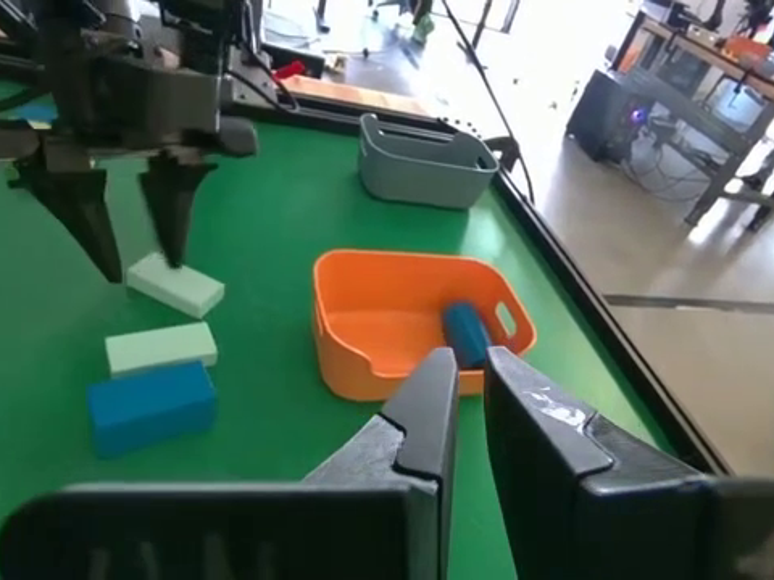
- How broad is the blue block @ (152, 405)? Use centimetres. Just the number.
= 3.7
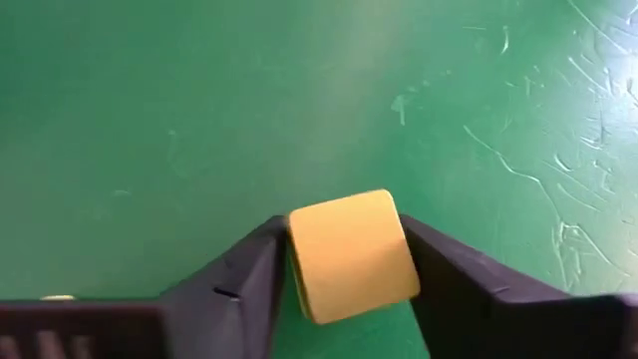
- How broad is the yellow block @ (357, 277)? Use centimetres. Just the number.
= 3.0
